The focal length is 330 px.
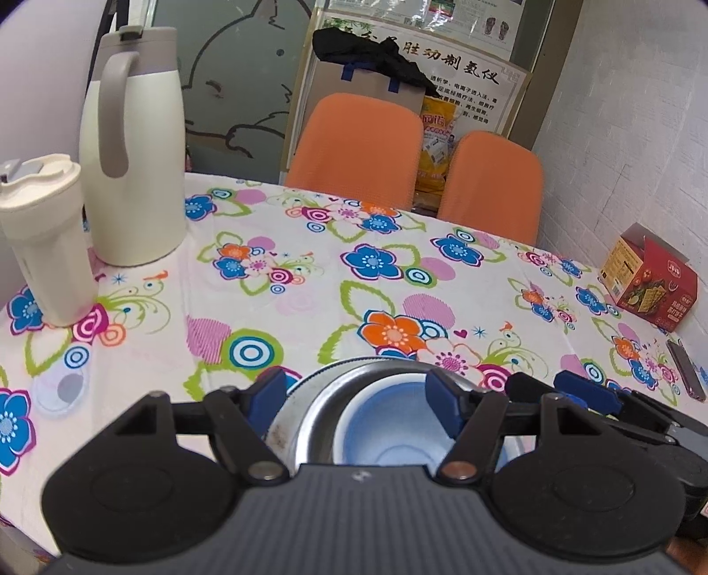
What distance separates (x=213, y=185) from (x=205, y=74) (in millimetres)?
1144

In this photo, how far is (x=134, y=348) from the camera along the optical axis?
0.751 feet

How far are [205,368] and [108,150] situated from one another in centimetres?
20.1

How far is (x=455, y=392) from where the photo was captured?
10.9 cm

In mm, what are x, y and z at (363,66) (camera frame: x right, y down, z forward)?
(-11, -804, 961)

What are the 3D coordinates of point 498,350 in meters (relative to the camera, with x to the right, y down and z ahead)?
(0.149, 0.063, 0.346)

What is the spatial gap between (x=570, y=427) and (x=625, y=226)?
100.1 cm

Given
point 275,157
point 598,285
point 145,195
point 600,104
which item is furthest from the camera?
point 275,157

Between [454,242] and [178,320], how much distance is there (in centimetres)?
42.1

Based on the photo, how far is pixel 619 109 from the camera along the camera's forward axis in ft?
2.362

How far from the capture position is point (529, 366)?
13.25 inches

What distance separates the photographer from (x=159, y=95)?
0.219m

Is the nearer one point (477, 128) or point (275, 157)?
point (477, 128)

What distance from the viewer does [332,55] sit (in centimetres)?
94.2

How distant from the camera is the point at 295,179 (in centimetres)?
90.5

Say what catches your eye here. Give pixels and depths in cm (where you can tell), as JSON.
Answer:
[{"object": "white thermos jug", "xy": [133, 177], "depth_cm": 24.3}, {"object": "white tumbler", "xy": [44, 239]}, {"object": "red box", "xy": [651, 283]}, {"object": "white plate", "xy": [398, 427], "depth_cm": 20.4}, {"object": "steel bowl", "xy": [319, 425], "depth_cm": 16.7}, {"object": "flowered table", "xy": [310, 292], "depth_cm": 34.5}]

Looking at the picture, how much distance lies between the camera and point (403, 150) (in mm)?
876

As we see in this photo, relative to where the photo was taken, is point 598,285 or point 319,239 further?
point 598,285
